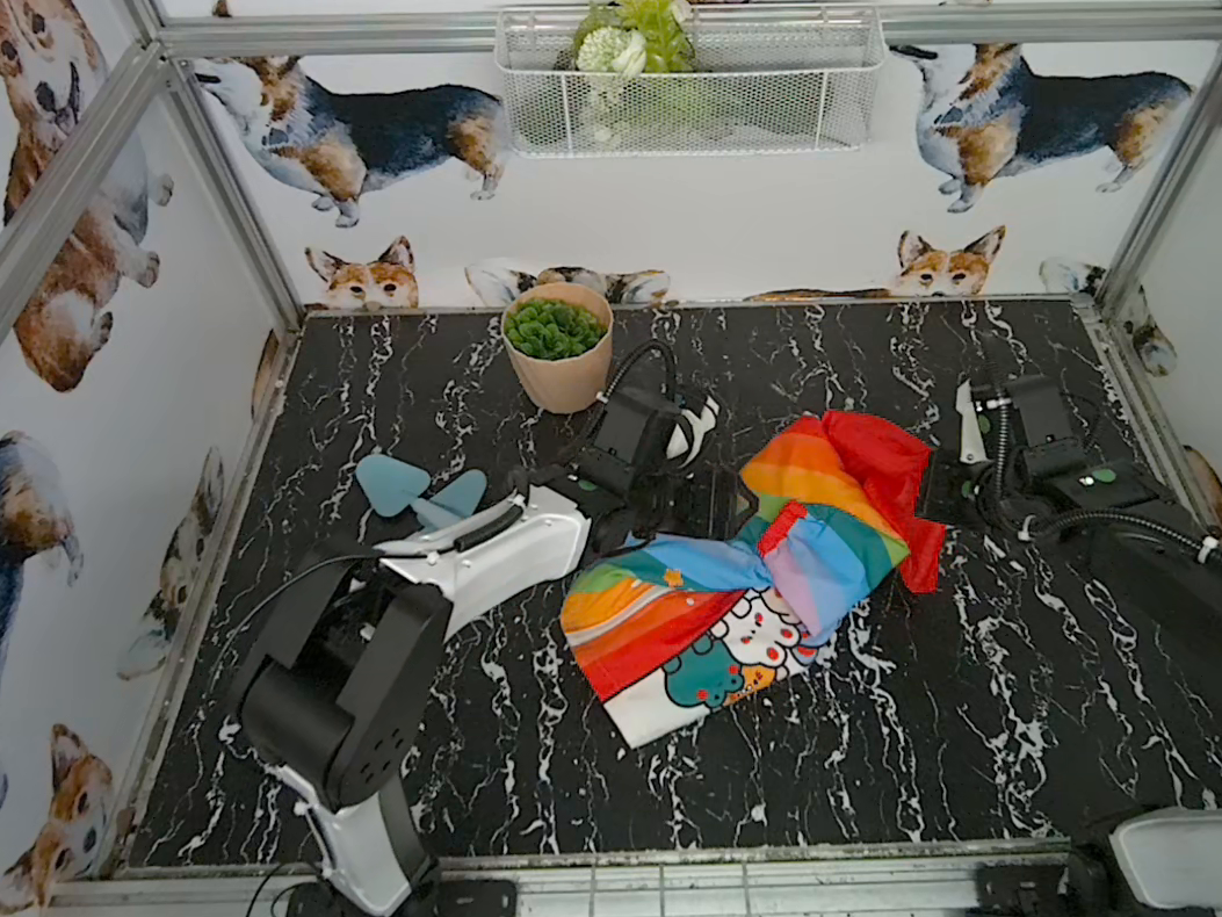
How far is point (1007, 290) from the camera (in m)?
1.285
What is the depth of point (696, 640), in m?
0.876
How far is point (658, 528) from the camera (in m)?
0.801
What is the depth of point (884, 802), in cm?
81.9
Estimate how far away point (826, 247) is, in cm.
122.7
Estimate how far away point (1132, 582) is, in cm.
57.1
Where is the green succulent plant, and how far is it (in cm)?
(543, 330), 104.0 cm
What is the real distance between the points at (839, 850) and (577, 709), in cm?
28.2
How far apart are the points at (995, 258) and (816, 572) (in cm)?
59.5
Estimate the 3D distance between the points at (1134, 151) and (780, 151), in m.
0.503
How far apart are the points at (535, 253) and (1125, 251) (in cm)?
82.2
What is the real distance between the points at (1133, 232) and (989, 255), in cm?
18.7
